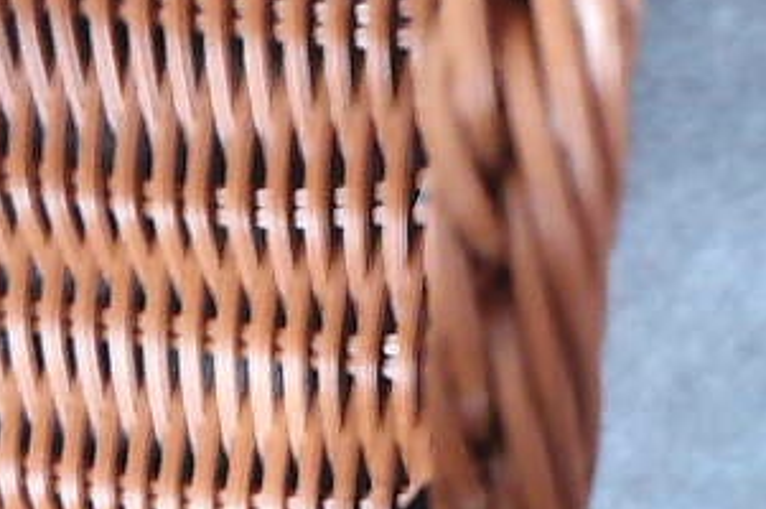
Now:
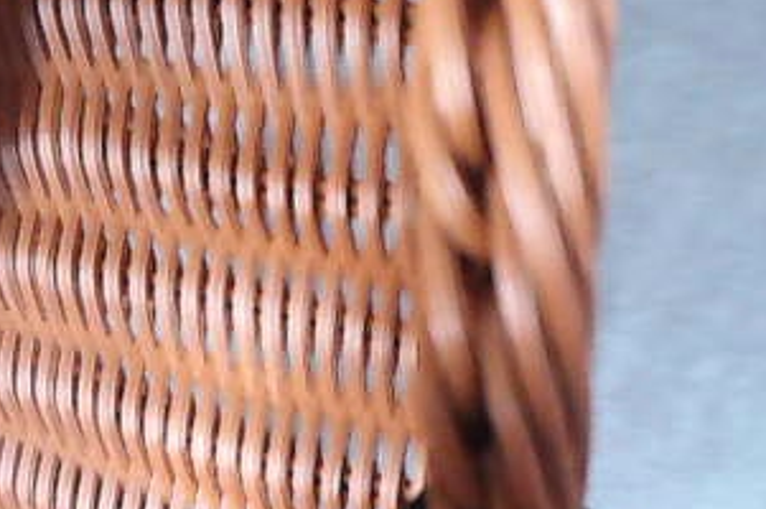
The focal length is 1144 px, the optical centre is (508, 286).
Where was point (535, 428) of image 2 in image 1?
moved
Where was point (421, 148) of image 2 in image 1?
moved
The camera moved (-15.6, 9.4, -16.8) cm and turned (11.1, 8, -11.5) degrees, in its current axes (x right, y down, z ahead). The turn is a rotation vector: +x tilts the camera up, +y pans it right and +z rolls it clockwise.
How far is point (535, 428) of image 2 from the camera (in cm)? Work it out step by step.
Match in image 1: it moved, so can't triangulate
Estimated depth ≈ 9.1 cm
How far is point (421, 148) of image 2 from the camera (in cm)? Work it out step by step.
Match in image 1: it moved, so can't triangulate
Estimated depth ≈ 9.1 cm
